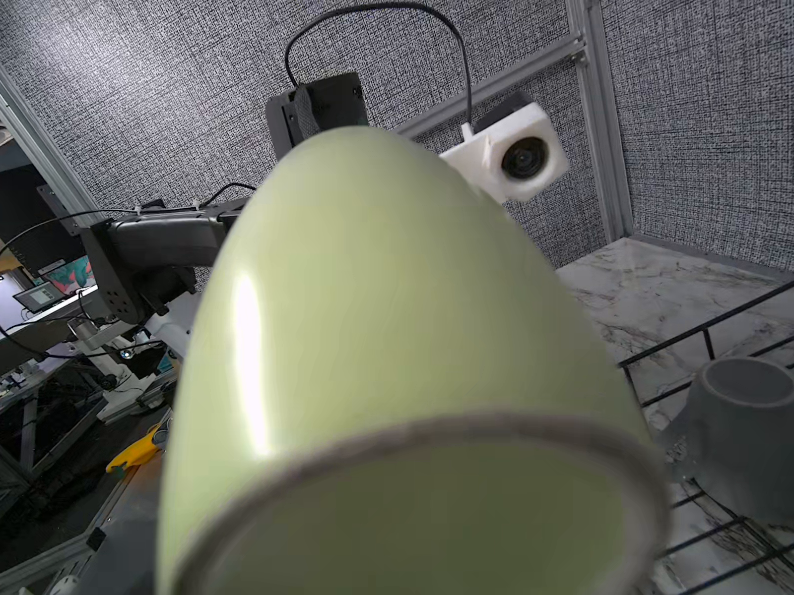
Compared with the fingertips, the upturned grey mug seen at (757, 442) sits off to the side by 288 mm to the right.
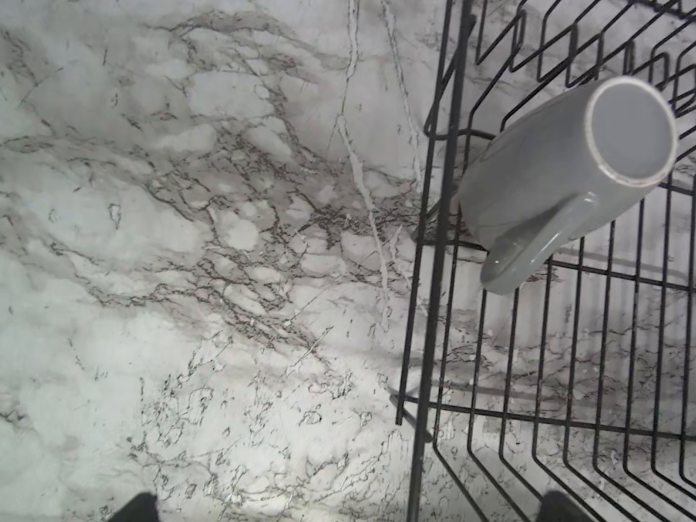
Compared with the fingertips, the grey mug sits off to the side by 110 mm to the right.
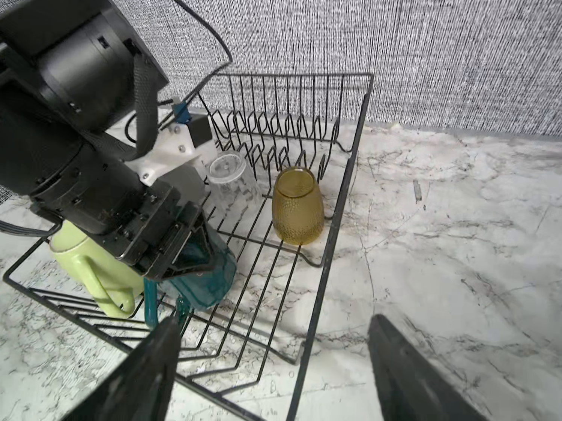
Compared with the fingertips, the pale yellow-green mug seen at (94, 267) sits off to the side by 198 mm to the left.
